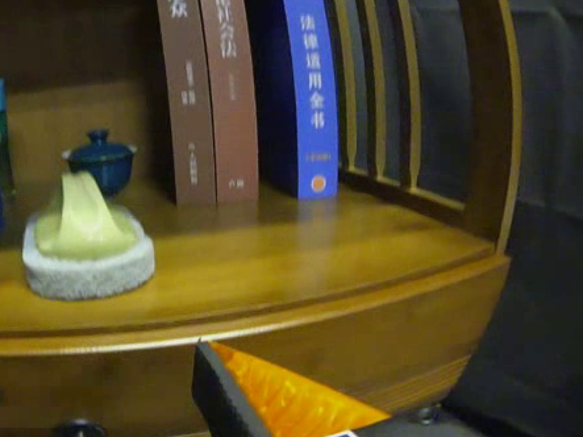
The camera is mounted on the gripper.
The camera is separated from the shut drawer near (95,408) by 172mm.
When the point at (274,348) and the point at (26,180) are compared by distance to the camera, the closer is the point at (274,348).
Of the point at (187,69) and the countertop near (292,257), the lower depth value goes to the countertop near (292,257).
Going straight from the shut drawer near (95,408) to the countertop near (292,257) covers 148mm.
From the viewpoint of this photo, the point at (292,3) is 333mm away.
